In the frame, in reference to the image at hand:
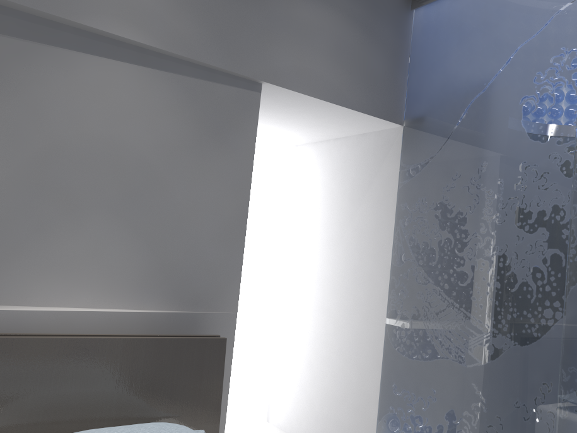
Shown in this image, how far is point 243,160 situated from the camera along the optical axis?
263 cm

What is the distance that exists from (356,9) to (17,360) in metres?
2.34

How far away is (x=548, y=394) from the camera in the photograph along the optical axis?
7.57 ft

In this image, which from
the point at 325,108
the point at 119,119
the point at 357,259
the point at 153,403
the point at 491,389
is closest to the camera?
the point at 153,403

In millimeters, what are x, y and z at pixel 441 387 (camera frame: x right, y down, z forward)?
(753, 839, 2753)

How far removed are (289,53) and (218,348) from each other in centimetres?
144

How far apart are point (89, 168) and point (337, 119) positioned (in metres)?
1.51

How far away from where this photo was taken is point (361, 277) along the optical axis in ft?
11.0

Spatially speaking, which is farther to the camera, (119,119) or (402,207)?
(402,207)

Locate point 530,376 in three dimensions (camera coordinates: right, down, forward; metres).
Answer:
(1.03, 0.68, 2.38)

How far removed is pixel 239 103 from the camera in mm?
2625

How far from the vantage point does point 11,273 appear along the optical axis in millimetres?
2077

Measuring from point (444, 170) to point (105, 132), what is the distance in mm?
1682

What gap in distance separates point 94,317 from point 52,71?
3.17 feet

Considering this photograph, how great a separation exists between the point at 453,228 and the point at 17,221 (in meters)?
1.98

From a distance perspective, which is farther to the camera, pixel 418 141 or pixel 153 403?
pixel 418 141

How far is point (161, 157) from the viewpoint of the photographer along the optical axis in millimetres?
2408

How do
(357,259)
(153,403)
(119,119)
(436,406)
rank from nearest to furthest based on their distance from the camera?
(153,403)
(119,119)
(436,406)
(357,259)

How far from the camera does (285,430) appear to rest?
149 inches

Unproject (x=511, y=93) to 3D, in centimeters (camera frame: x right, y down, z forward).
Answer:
(105, -58, 263)

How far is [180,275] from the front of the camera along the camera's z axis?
245cm

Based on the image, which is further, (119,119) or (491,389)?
(491,389)

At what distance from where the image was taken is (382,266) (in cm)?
323
